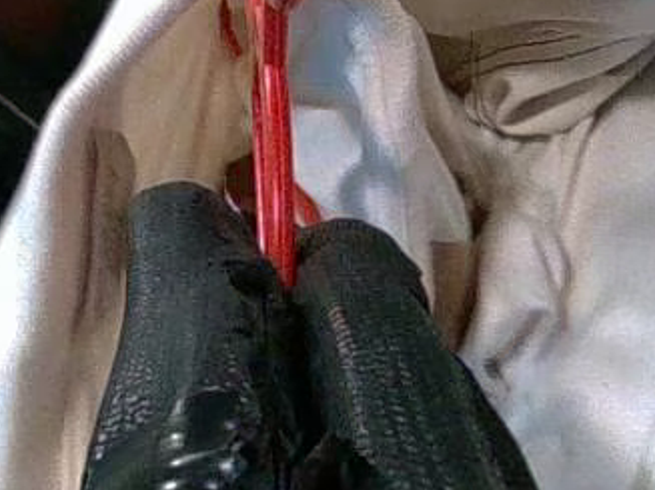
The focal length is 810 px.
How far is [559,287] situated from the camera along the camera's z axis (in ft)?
0.807

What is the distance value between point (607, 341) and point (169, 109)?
0.462ft

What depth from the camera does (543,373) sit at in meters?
0.228

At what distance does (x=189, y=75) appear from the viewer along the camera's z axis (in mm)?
129

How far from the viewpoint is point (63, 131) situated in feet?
0.392

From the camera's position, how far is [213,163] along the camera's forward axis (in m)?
0.130

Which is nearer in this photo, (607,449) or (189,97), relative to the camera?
(189,97)

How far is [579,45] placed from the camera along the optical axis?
0.244 metres

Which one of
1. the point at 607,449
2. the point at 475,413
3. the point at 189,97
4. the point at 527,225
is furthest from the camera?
the point at 527,225

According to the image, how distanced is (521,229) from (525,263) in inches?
0.62

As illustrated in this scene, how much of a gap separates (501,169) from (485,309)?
54 millimetres

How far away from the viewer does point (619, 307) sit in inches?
8.89

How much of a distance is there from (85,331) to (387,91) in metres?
0.072

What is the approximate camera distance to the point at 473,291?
0.262m

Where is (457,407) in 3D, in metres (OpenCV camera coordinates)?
(0.010, 0.013, 0.067)

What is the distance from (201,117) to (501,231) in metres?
0.162

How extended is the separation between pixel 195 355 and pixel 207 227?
0.021 metres

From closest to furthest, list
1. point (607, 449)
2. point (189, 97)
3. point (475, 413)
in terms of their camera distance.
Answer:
point (475, 413), point (189, 97), point (607, 449)

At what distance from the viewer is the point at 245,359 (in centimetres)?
6.4

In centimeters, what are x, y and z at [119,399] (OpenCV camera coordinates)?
(-1.6, 1.2, 6.3)

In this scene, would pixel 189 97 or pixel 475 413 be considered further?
pixel 189 97

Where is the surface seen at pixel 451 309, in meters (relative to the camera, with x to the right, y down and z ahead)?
(0.037, 0.020, 0.263)
